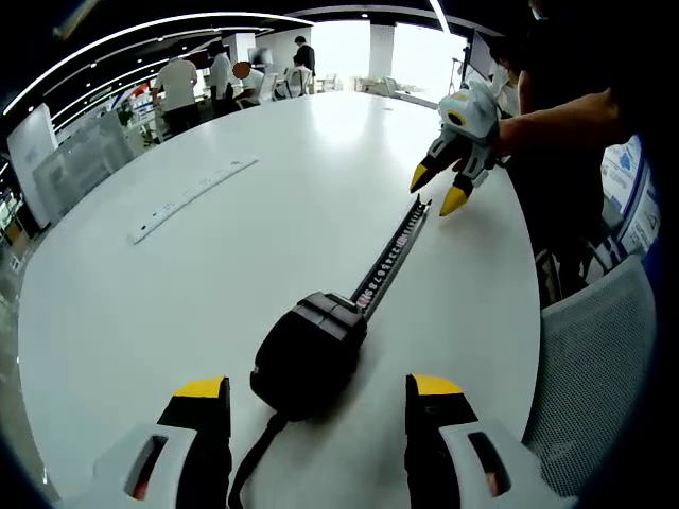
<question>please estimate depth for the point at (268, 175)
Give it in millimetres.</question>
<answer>Approximately 357 millimetres</answer>
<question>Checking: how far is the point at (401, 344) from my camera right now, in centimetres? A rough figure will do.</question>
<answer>Approximately 19 centimetres</answer>
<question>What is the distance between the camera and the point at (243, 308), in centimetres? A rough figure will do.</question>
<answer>Approximately 20 centimetres</answer>
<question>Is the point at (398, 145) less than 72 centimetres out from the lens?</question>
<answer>Yep</answer>
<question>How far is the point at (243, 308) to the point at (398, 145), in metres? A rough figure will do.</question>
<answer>Approximately 0.51 metres</answer>
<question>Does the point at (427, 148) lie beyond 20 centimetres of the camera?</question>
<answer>Yep</answer>
